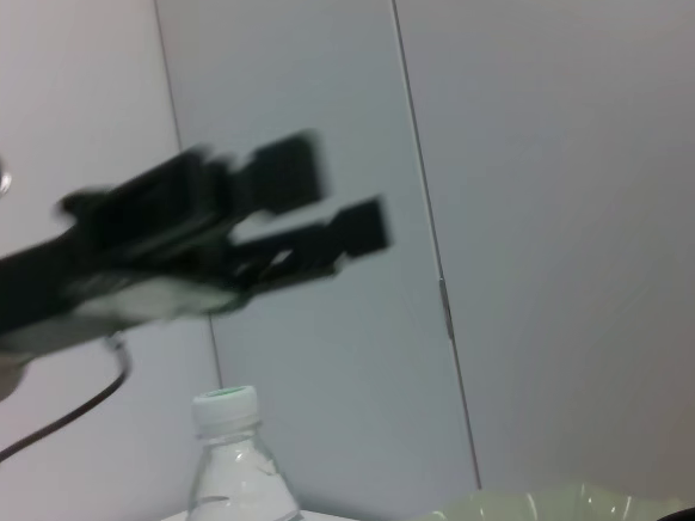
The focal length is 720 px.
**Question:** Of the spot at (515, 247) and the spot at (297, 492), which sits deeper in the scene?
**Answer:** the spot at (297, 492)

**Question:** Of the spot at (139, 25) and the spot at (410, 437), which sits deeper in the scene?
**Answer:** the spot at (139, 25)

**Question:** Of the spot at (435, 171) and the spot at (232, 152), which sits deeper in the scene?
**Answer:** the spot at (232, 152)

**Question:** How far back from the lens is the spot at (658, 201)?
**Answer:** about 43.7cm

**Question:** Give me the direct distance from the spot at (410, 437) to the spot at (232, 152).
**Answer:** about 36.8cm

